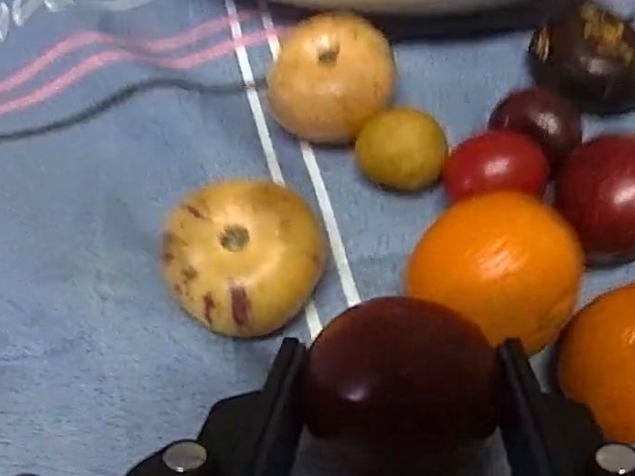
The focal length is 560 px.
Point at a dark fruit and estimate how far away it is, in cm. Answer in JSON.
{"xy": [396, 388], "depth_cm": 9.6}
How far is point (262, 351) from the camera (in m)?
0.15
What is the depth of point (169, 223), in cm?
14.8
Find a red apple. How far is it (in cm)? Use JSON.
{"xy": [615, 190], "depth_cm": 15.0}
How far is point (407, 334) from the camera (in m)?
0.10
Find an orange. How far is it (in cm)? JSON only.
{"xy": [502, 260], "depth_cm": 12.8}
